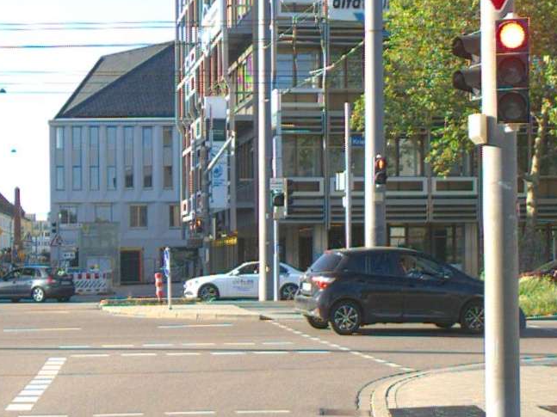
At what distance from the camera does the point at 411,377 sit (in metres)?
16.9

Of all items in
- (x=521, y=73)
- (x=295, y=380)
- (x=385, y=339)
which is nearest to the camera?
(x=295, y=380)

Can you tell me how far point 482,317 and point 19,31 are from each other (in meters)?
14.4

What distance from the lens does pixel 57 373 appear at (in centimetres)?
1752

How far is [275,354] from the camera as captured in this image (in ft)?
67.0

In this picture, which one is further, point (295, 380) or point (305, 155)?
point (305, 155)

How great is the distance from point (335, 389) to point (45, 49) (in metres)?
23.5

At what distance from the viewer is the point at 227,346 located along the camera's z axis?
21965mm

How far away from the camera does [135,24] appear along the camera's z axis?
34.2 m

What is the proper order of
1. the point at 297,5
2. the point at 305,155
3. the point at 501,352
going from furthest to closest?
1. the point at 305,155
2. the point at 297,5
3. the point at 501,352

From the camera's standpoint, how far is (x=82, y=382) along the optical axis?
16227 mm

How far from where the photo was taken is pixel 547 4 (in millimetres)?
57004

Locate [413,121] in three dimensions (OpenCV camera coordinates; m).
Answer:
(5.67, -3.49, 59.09)

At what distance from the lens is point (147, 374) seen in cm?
1743

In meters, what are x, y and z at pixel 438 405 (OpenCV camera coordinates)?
(1.58, 1.86, 13.79)

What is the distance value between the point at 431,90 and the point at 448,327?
143ft

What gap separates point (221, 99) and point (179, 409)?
5428 centimetres

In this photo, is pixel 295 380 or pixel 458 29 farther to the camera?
pixel 458 29

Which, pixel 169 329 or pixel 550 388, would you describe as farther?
pixel 169 329

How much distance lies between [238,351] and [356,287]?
14.5 ft

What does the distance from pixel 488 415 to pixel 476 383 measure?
2.99 metres

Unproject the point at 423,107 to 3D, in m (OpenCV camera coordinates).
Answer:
(6.05, -4.03, 59.01)

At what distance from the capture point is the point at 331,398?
14.4 meters
